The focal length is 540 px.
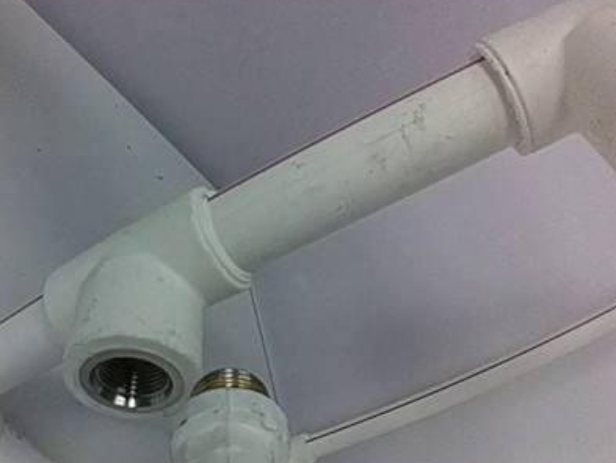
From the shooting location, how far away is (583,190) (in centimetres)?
66.6

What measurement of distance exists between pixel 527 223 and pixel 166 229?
62.1 centimetres

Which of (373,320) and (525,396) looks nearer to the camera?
(525,396)

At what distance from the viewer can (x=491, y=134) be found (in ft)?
0.435

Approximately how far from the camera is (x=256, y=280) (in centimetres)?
77.5

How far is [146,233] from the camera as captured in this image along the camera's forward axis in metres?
0.146

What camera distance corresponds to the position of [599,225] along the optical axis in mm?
633

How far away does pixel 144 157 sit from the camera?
0.587 m

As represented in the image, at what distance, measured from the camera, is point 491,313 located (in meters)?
0.626

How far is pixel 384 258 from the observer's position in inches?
28.30

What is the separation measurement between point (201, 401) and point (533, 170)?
701 millimetres

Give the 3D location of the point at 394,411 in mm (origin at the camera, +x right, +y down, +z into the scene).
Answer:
(85, 169, 492)

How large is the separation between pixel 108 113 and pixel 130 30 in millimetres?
101

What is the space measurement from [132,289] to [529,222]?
0.634 metres

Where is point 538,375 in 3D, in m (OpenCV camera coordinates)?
(0.270, 0.158, 0.573)

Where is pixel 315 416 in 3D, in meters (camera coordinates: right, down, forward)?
(0.013, 0.225, 0.634)

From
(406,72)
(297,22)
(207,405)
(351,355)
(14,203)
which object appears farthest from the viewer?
(406,72)

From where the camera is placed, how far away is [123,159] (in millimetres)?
530

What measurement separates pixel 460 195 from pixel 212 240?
639 mm

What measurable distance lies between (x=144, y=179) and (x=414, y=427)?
413 millimetres

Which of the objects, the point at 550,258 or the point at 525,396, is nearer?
the point at 525,396

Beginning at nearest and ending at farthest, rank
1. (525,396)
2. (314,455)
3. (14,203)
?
(14,203) < (314,455) < (525,396)

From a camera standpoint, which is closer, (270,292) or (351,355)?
(351,355)
